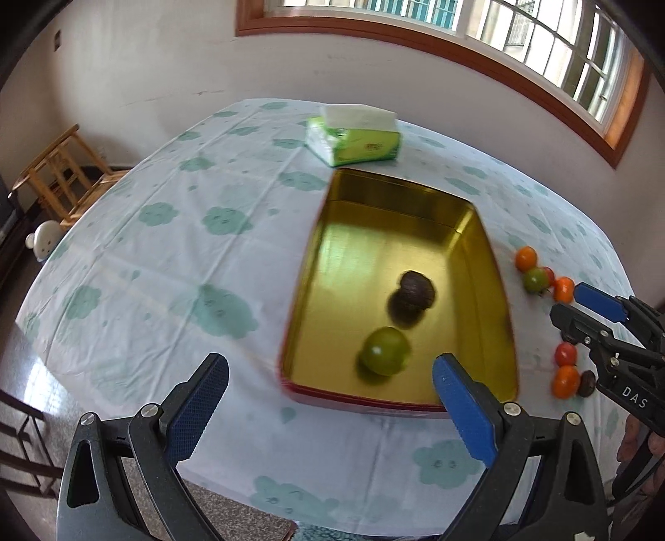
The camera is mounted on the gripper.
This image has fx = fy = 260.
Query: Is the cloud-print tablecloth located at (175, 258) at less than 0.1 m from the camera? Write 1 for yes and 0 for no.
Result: 0
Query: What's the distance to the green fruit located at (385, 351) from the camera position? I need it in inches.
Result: roughly 6.7 in
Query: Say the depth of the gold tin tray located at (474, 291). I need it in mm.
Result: roughly 246 mm
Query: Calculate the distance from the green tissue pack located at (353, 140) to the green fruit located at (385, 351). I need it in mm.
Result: roughly 302 mm
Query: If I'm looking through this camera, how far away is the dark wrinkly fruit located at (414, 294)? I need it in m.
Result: roughly 0.207 m
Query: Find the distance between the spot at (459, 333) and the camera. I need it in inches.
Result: roughly 8.6 in
